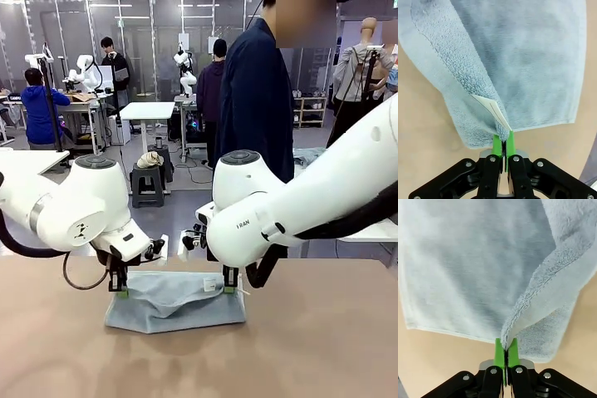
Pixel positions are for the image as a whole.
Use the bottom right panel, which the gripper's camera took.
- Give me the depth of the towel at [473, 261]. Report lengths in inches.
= 8
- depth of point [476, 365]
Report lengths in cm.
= 25
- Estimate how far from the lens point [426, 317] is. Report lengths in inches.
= 10
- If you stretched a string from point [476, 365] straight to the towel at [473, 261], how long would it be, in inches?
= 6
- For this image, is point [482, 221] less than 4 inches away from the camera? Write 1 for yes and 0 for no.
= 0
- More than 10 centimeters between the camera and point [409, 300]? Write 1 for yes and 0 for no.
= 1
